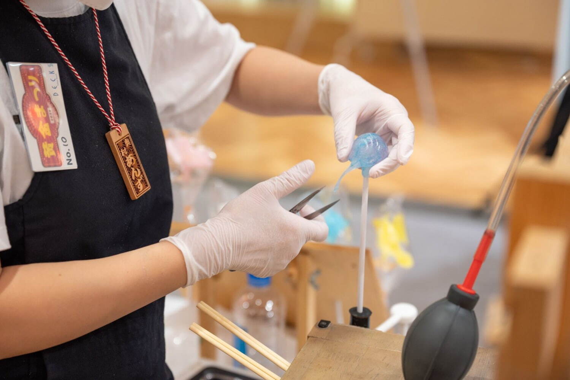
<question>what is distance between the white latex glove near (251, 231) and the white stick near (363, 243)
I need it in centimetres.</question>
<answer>13 cm</answer>
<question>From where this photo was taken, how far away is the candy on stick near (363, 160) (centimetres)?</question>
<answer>105 cm</answer>
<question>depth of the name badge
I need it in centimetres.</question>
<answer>98 cm</answer>
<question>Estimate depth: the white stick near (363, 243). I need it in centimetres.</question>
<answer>106 cm</answer>
